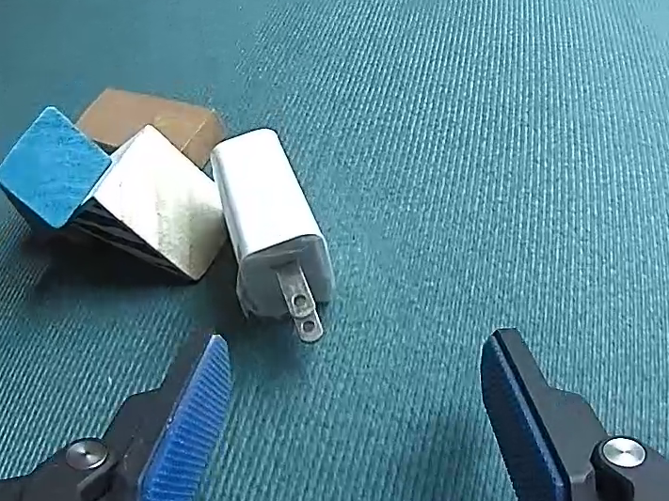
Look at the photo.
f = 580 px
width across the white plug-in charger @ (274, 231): 2.1 cm
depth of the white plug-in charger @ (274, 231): 13.7 cm
